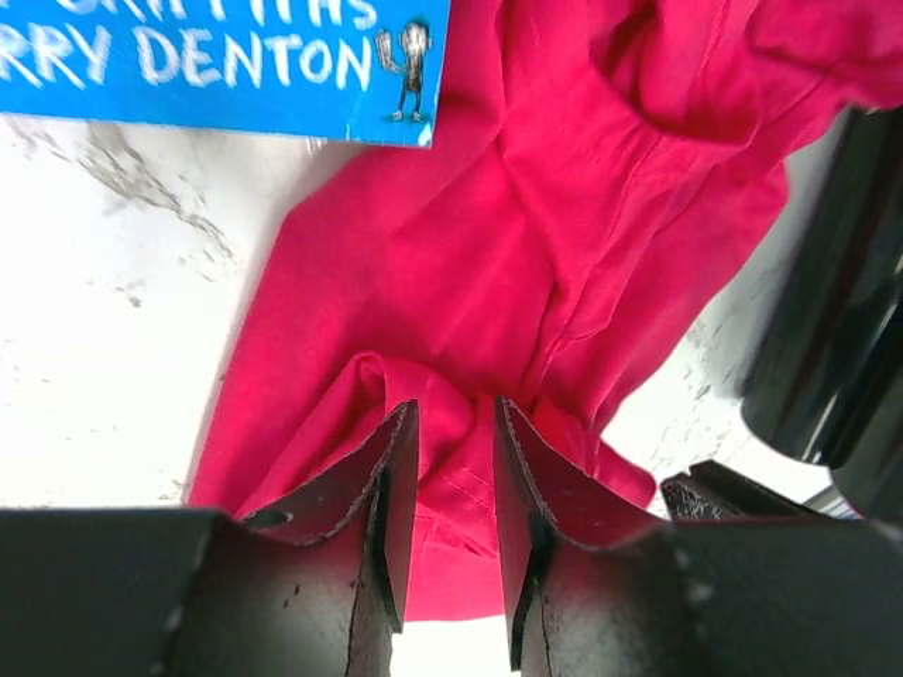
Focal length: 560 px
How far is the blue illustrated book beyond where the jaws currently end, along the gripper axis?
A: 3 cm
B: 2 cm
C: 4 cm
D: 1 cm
C

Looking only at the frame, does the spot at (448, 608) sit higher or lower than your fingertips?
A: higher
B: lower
B

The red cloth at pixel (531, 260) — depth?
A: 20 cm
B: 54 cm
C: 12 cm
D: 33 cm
A

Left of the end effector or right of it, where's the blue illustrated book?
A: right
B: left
B

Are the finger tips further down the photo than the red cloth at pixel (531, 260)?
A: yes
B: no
A

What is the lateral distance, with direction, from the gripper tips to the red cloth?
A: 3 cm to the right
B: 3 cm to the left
A

